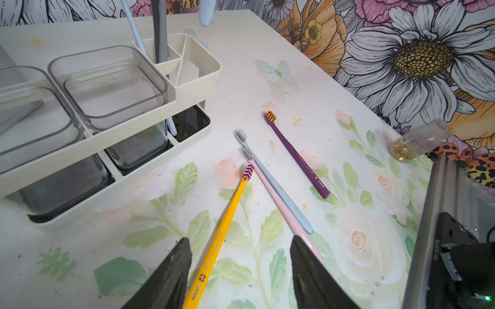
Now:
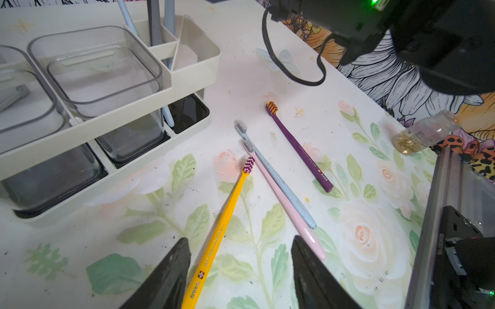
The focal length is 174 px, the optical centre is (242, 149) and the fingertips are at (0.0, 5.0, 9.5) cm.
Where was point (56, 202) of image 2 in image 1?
[67, 208]
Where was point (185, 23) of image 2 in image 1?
[188, 41]
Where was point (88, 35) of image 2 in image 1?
[100, 54]
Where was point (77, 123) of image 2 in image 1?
[91, 135]
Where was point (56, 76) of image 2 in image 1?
[71, 91]
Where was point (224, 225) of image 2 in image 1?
[224, 230]
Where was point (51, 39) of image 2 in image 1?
[68, 59]
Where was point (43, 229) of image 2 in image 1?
[54, 233]
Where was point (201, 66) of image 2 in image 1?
[203, 80]
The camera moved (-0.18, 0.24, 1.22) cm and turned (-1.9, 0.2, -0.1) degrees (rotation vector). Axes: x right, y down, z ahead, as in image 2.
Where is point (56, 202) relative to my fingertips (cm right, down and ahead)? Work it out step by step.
Same point in image 1: (67, 208)
Lens distortion: small, but non-square pixels can throw off triangulation
Estimated depth ~ 16.7 cm
Right of the camera ~ -17.9 cm
Down from the camera ~ 4.8 cm
From the fingertips = (right, down, depth) - fingertips = (-17.9, 4.8, 16.7) - (0.0, 5.0, 9.5) = (-17.9, -0.2, 7.2) cm
Is that point where the fingertips would close? no
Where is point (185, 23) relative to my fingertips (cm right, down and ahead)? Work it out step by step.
Same point in image 1: (188, 41)
Lens distortion: small, but non-square pixels can throw off triangulation
Estimated depth ~ 20.2 cm
Right of the camera ~ -6.6 cm
Down from the camera ~ -13.7 cm
From the fingertips = (right, down, depth) - fingertips = (-6.6, -13.7, 20.2) - (0.0, 5.0, 9.5) = (-6.6, -18.7, 10.7) cm
Is that point where the fingertips would close? no
